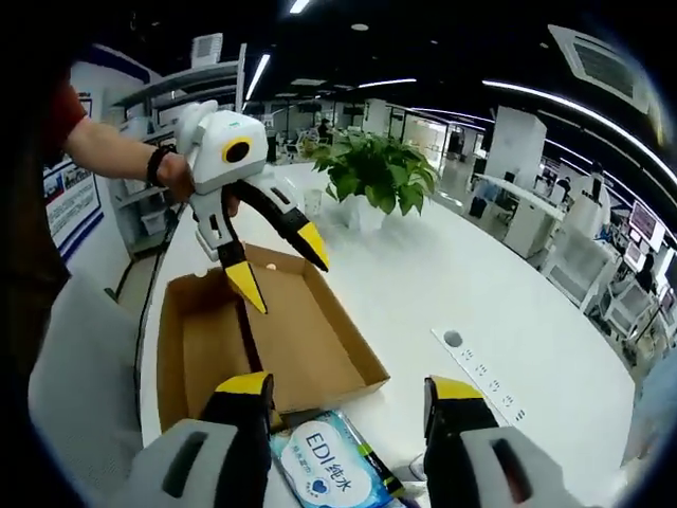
What's the extra depth of the potted plant near [371, 175] beyond the shoe box near [307, 339], in metres? Number only.

0.229

Pixel [326, 161] vs pixel [354, 93], which is nearer the lens?

pixel [326, 161]

Does pixel [526, 313] lie beyond 0.2 metres of the camera? (yes/no)

yes

camera to pixel [158, 255] distance pls
(Unit: metres) Number only.

1.723

